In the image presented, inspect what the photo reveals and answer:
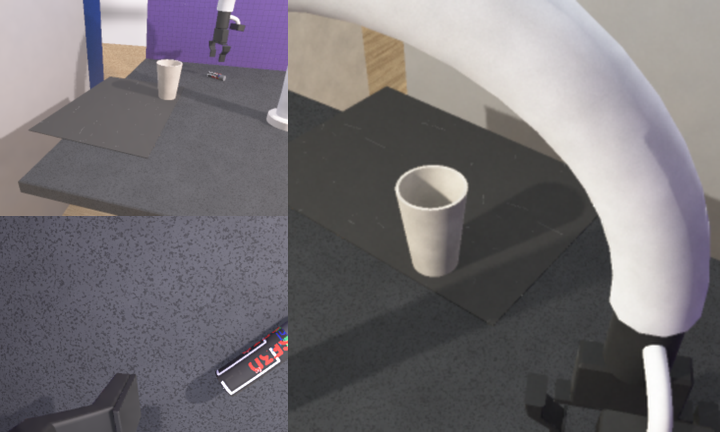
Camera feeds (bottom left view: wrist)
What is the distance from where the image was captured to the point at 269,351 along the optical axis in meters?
0.15

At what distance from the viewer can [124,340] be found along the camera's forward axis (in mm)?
189

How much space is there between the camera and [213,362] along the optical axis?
0.18 meters

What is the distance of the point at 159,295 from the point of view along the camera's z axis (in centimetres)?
17.5

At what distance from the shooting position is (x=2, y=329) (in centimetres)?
20.5

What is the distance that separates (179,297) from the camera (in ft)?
0.57

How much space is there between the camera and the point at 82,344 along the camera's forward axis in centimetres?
19.5

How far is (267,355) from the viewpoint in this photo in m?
0.15
